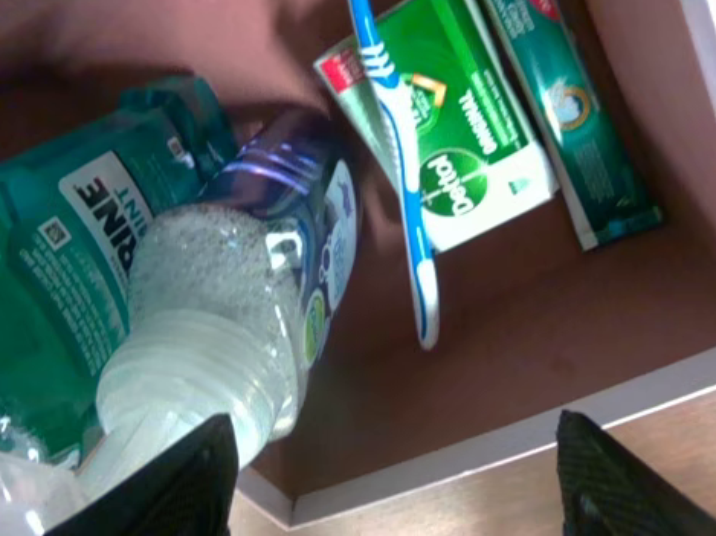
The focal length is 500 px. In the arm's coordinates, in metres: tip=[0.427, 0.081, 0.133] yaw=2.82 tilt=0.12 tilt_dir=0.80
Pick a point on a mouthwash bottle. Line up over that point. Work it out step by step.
Mouthwash bottle: at (245, 255)
Where the gripper would land: (400, 223)
Gap right in the image ≈ -0.036 m
Gap up in the image ≈ 0.017 m (measured parallel to the ground, though from here the point appears below the landing spot)
Image right, in the arm's axes = (cos(yaw), sin(yaw)) = (cos(2.82), sin(2.82)) = (-0.949, 0.316)
Image up, in the arm's axes = (-sin(yaw), cos(yaw)) = (-0.316, -0.949)
Move = gap right × image right + gap up × image up = -0.036 × (-0.949, 0.316) + 0.017 × (-0.316, -0.949) = (0.029, -0.028) m
Target = tip + move = (0.427, 0.081) + (0.029, -0.028) = (0.456, 0.053) m
Distance to move = √(0.029² + (-0.028)²) = 0.040 m
Already lined up (within 0.02 m)? 0.040 ≥ 0.02, so no
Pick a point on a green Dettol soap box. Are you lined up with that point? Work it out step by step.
Green Dettol soap box: at (486, 170)
Where the gripper would land: (400, 223)
Gap right in the image ≈ 0.030 m
Gap up in the image ≈ 0.014 m
Image right, in the arm's axes = (cos(yaw), sin(yaw)) = (cos(2.82), sin(2.82)) = (-0.949, 0.316)
Image up, in the arm's axes = (-sin(yaw), cos(yaw)) = (-0.316, -0.949)
Move = gap right × image right + gap up × image up = 0.030 × (-0.949, 0.316) + 0.014 × (-0.316, -0.949) = (-0.033, -0.004) m
Target = tip + move = (0.427, 0.081) + (-0.033, -0.004) = (0.394, 0.077) m
Distance to move = √((-0.033)² + (-0.004)²) = 0.033 m
Lined up (within 0.02 m)? 0.033 ≥ 0.02, so no
